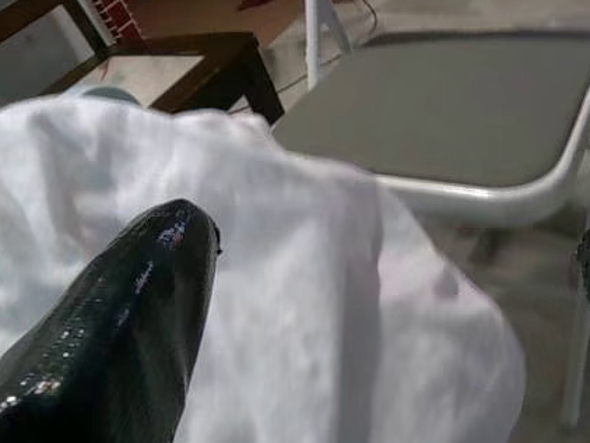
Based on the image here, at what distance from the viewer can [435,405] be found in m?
0.203

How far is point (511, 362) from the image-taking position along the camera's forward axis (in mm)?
230

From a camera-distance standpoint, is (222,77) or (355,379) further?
(222,77)

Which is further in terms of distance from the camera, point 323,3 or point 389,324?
point 323,3

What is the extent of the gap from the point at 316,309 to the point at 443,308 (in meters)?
0.056

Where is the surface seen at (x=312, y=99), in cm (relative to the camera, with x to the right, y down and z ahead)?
(2.6, -17.4, 80.8)

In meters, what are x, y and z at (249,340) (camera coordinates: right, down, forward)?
(-0.015, 0.040, 0.190)

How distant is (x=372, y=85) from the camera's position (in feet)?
2.588

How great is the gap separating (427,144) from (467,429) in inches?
18.57

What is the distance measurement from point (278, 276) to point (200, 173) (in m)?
0.046

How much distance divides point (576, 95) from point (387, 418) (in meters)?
0.572

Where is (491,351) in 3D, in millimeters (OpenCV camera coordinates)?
(81, 54, 224)

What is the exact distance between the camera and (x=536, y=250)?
96.8 cm

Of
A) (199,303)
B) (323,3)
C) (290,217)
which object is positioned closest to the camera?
(199,303)

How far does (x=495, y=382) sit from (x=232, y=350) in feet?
0.360

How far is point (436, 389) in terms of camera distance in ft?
0.675

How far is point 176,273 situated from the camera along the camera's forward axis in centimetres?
8.4

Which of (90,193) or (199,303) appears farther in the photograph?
(90,193)

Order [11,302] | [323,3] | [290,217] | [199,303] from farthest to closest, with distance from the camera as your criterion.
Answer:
[323,3]
[290,217]
[11,302]
[199,303]

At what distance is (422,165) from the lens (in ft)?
2.014

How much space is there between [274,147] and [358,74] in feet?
2.127

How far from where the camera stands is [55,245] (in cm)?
18.1

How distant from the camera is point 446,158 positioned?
0.611 m
